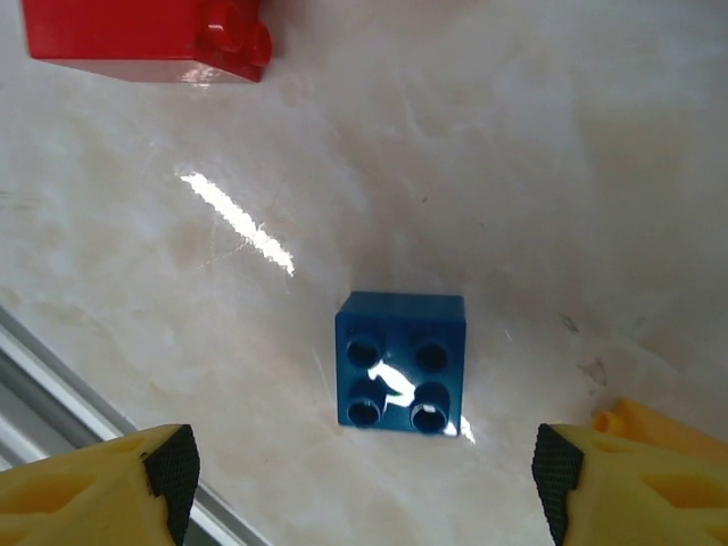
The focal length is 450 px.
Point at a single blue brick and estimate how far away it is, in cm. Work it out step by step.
Location: (400, 363)
Edge pixels: (404, 294), (404, 431)
Size in pixels = 431 - 294 = 137 px
Real size ≈ 3.5 cm
Depth = focal length · real size / size in pixels = 450 · 3.5 / 137 = 11.5 cm
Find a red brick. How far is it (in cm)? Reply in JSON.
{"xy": [148, 40], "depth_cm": 8.7}
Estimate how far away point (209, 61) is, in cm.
9.2
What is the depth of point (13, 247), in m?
0.143
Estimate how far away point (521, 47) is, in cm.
10.3
